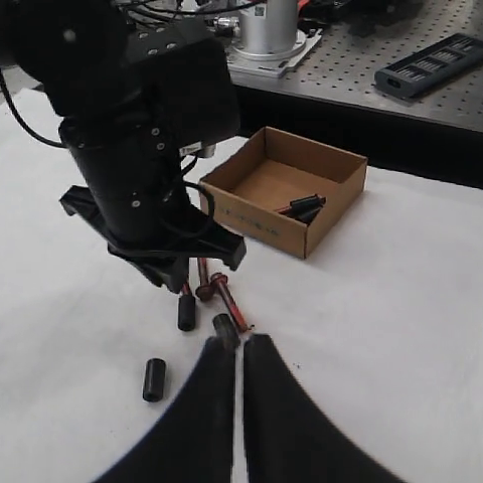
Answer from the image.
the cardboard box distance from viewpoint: 0.565 m.
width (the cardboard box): 0.160 m.
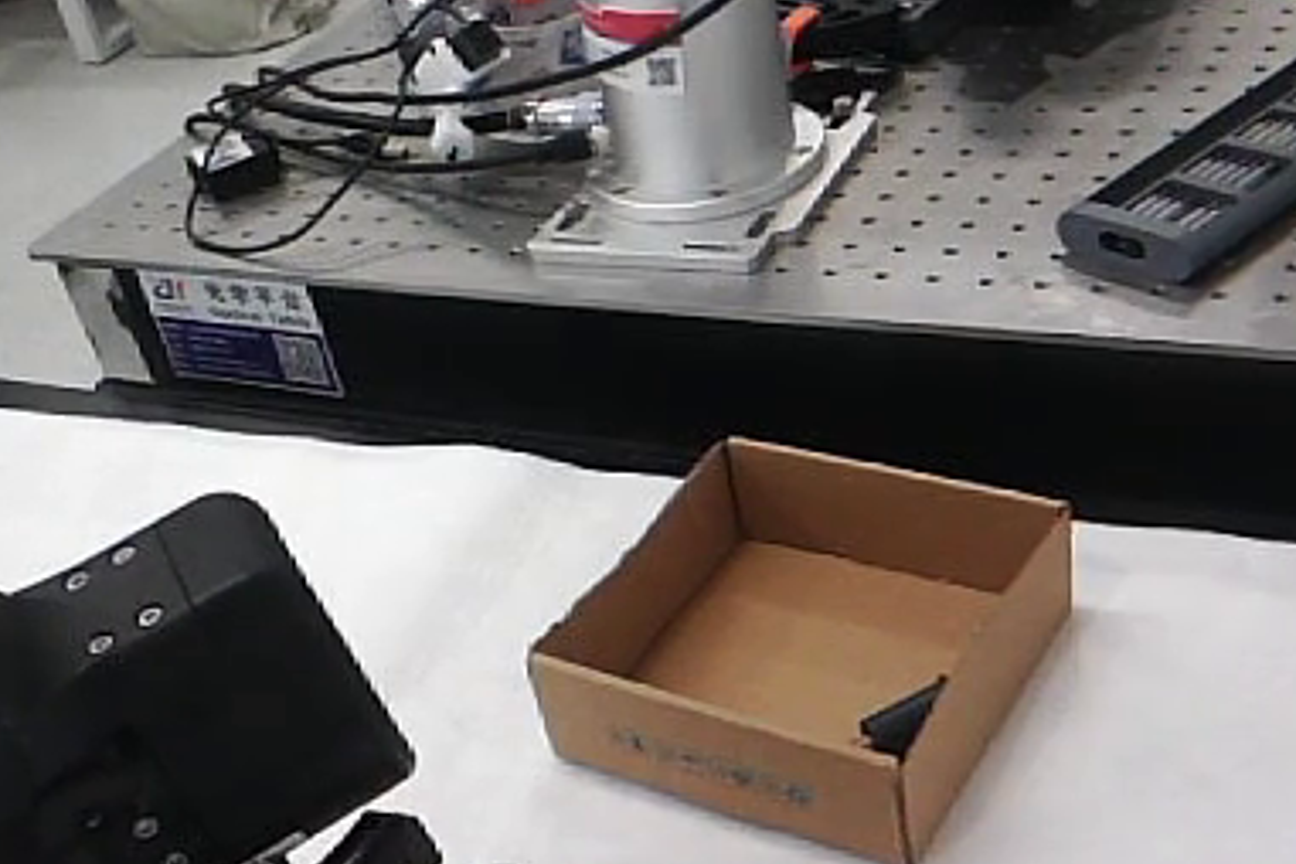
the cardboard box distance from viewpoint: 0.549 m.
